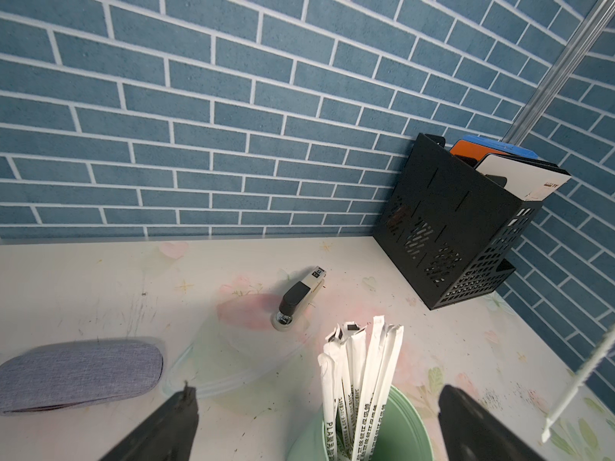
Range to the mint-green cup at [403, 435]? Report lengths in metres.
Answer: ~0.225 metres
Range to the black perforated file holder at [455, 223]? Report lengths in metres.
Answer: ~0.490 metres
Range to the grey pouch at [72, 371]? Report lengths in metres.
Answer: ~0.302 metres
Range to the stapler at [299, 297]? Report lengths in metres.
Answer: ~0.424 metres
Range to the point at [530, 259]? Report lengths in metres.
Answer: ~0.652 metres
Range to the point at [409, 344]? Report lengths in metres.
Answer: ~0.484 metres
